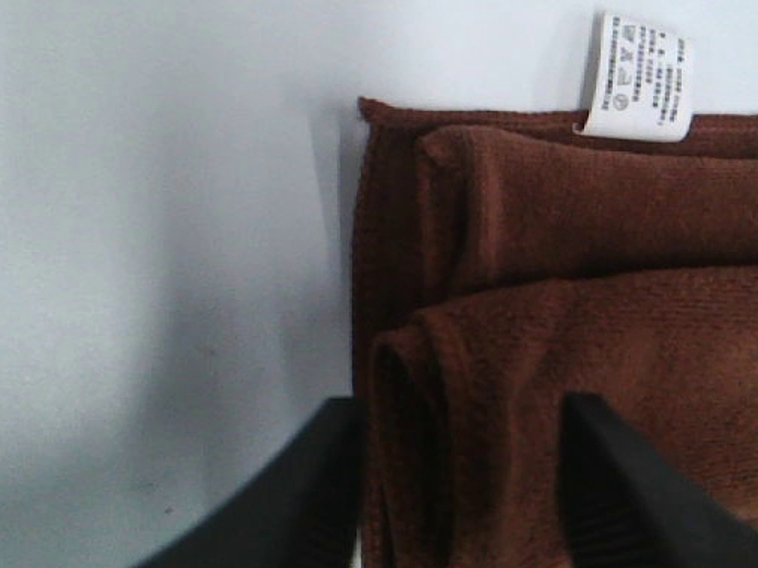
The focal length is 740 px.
Before grasping the small white tag near x=640, y=96, does the gripper need to go left? Return JSON.
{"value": false}
The small white tag near x=640, y=96: still ahead of the fingertips after they advance 10 cm in the direction they face? Return JSON.
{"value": false}
For alignment with the towel near x=757, y=325, how should the TCP move across and up or down in its own frame? Give it in cm. Return JSON. Count left and up as positive.
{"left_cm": -6.4, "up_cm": 0.2}
How far does the camera sit from the towel near x=757, y=325? Give it in cm. Return JSON.
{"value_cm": 15.9}
